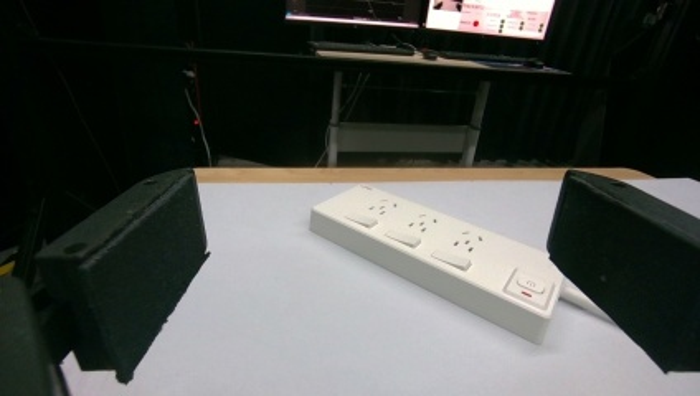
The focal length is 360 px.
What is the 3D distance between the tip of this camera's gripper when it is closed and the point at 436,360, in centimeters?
16.0

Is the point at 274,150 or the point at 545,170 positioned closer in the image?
the point at 545,170

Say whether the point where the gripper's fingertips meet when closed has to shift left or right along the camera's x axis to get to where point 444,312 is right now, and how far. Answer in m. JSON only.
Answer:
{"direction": "right", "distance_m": 0.061}

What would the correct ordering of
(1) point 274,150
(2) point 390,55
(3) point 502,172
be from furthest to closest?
(1) point 274,150
(2) point 390,55
(3) point 502,172

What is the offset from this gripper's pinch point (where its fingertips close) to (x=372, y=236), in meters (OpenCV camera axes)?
(0.009, 0.031, 0.198)

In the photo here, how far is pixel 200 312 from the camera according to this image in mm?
246

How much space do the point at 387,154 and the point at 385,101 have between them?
33.5 cm

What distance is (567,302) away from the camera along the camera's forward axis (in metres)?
0.286

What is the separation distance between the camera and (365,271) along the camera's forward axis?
30.2 centimetres

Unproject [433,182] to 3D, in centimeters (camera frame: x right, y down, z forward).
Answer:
(11.3, -2.2, 48.8)

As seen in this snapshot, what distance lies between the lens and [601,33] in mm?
2148

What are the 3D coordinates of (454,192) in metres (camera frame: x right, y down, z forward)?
(0.136, -0.008, 0.467)

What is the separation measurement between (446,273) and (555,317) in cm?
8.9

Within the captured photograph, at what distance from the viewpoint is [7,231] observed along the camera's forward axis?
1235mm

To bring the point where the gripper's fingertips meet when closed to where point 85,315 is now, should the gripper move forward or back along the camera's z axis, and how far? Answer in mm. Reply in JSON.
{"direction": "back", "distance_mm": 55}

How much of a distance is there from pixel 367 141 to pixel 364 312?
1.699 metres

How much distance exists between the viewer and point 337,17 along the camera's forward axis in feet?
5.109

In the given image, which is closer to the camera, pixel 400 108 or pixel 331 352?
pixel 331 352

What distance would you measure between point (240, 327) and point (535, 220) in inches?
13.42

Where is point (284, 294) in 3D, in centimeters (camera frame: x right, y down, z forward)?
(-4.9, 7.2, 26.9)

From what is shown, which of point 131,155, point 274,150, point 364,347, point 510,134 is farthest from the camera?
point 510,134

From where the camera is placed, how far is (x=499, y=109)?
7.992ft

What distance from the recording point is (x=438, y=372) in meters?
0.219

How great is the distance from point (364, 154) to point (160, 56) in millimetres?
1381

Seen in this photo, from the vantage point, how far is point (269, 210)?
383 millimetres

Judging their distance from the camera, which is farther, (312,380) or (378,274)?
(378,274)

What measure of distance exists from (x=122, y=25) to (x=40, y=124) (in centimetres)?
40.7
